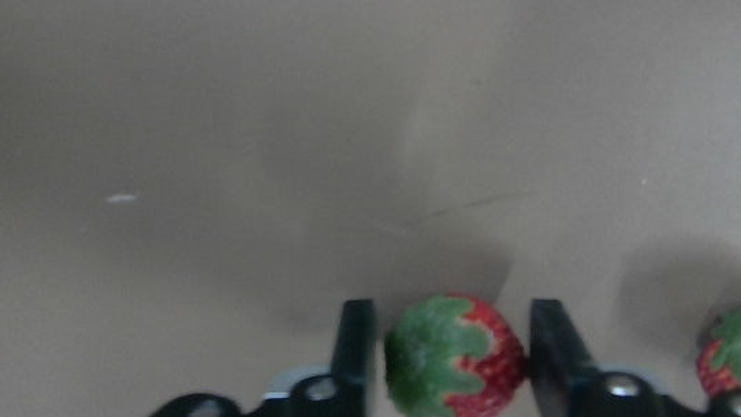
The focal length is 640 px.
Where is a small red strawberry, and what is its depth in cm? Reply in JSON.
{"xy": [453, 353], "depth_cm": 14.0}
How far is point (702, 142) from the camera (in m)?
0.14
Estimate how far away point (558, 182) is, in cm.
14.4
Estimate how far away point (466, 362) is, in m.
0.14
